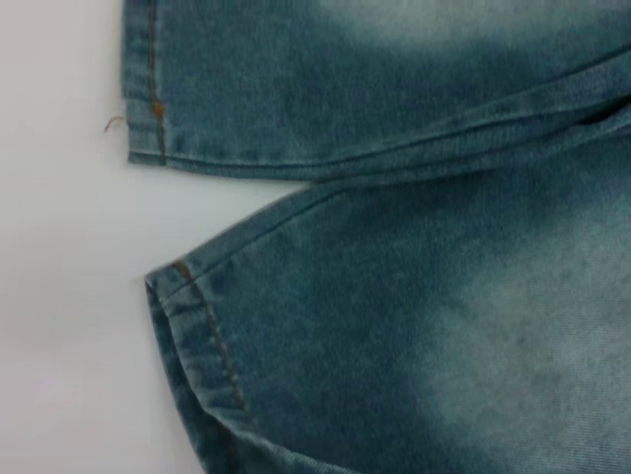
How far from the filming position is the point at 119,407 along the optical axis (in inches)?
9.87

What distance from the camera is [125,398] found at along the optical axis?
251 mm

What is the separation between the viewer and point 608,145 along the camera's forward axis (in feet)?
0.803

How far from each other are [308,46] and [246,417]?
158 mm

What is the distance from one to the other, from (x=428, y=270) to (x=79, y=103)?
170 millimetres

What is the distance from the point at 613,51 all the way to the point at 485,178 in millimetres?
71

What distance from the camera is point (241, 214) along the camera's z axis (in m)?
0.257

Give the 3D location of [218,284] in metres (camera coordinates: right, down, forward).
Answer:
(-0.038, 0.019, 0.252)

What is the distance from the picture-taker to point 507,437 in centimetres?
23.4

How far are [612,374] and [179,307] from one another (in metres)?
0.174

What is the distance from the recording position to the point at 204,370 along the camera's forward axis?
0.249m

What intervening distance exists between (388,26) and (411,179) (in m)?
0.068

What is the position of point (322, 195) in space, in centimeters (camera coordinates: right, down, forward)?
(0.6, -1.9, 25.3)

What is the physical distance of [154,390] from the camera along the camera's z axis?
0.821ft

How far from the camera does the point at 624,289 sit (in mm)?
238

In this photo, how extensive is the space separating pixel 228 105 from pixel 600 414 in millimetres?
194

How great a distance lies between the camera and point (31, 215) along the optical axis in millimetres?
266

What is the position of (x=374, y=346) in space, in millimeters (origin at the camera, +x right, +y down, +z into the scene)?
(26, 43, 244)
